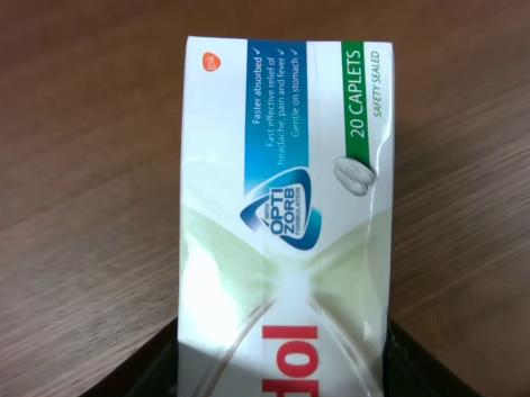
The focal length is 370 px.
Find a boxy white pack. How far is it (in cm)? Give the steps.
Pixel: (288, 122)
Edge pixels: (181, 220), (390, 225)
Size in the image = √((390 - 181)² + (225 - 220)²) = 209 px
True size ≈ 4.6 cm
Distance from the camera = focal length × true size / size in the image = 370 × 4.6 / 209 = 8.1 cm
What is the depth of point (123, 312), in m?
0.156
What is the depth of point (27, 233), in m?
0.160
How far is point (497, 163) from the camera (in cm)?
17.5
